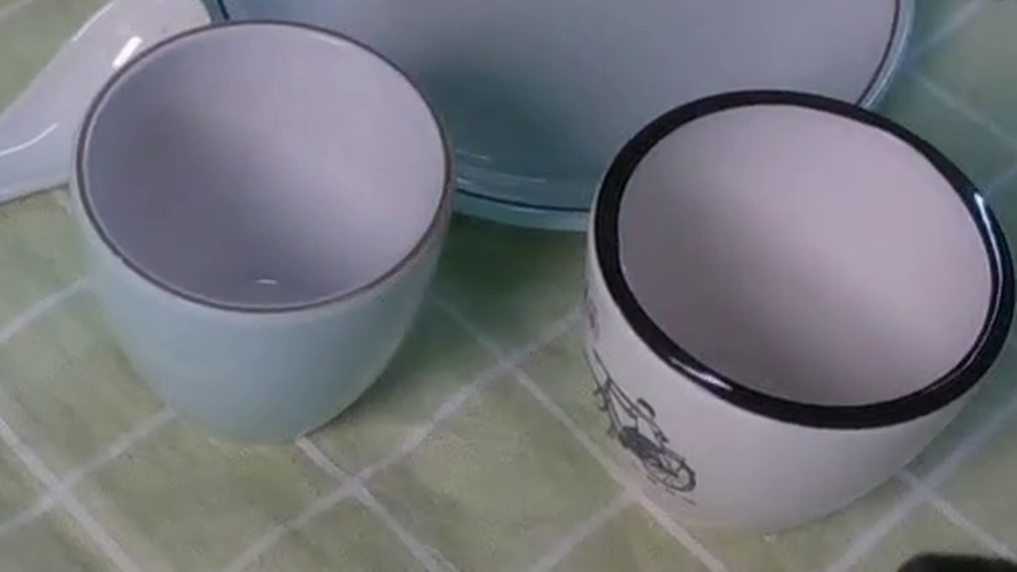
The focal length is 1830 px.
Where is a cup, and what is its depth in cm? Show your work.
Position in the image: (258, 145)
Edge pixels: (229, 441), (282, 22)
Size in the image = sqrt((282 - 229)^2 + (441 - 22)^2) = 422 px
True size ≈ 8.8 cm
Depth = focal length * true size / size in the image = 1830 * 8.8 / 422 = 38.2 cm
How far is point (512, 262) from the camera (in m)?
0.428
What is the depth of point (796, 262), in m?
0.373
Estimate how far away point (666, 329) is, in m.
0.358
